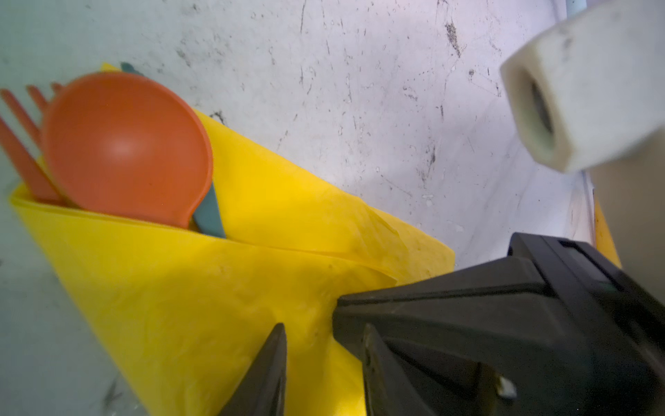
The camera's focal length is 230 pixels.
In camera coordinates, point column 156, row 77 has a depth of 9 centimetres.
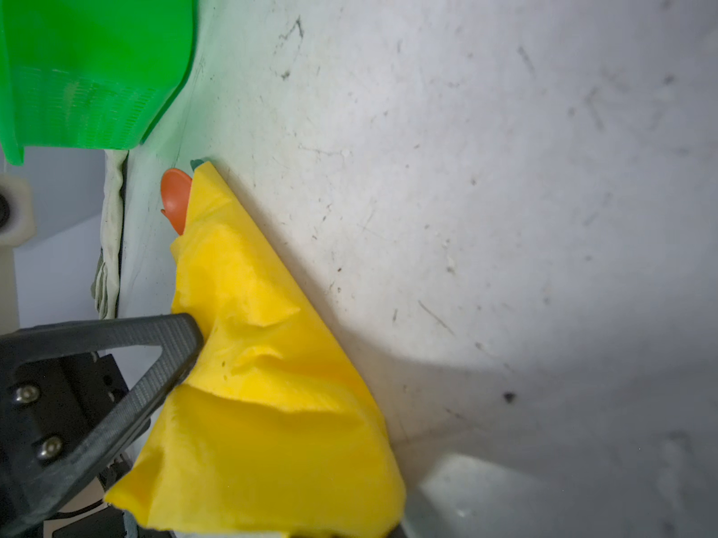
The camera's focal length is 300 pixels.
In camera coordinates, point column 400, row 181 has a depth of 9 centimetres.
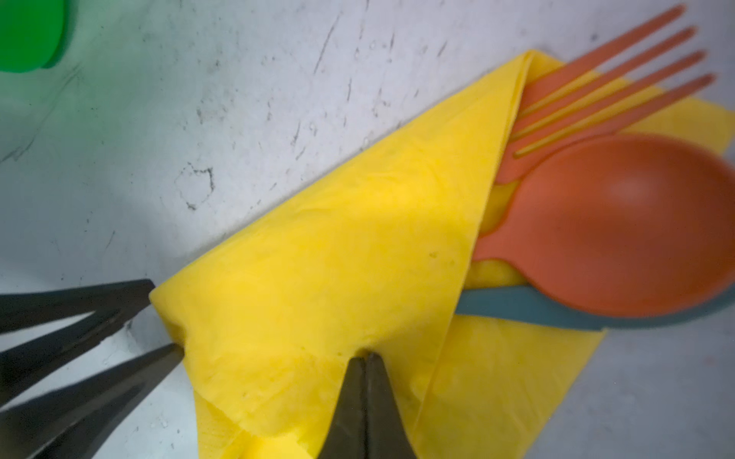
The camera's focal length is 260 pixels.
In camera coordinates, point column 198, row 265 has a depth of 11 centimetres.
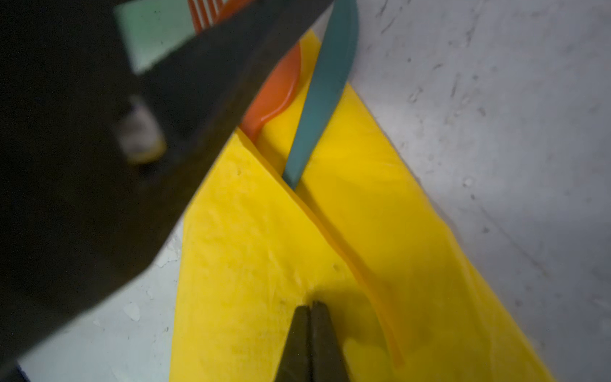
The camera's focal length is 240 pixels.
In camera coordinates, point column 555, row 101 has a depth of 7 centimetres.
